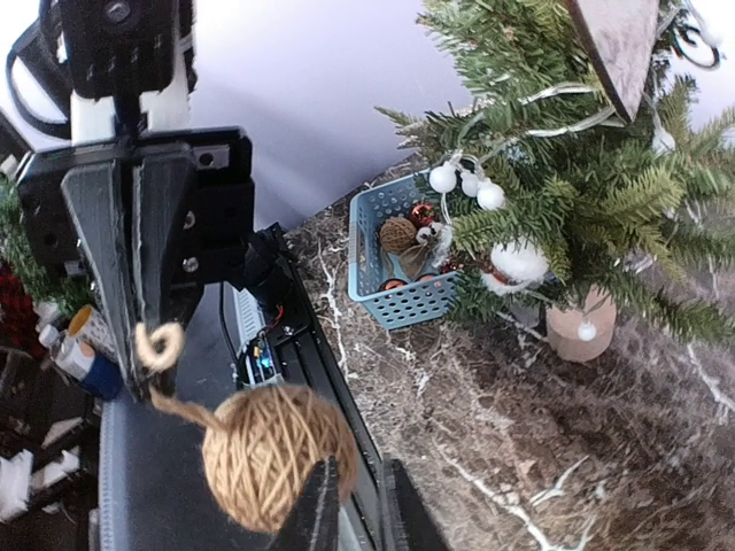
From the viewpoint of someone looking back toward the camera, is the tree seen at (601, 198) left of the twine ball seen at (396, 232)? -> yes
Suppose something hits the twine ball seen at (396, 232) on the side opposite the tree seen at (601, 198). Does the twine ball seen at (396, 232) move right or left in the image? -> right
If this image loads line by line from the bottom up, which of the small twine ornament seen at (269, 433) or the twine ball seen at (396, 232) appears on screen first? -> the small twine ornament
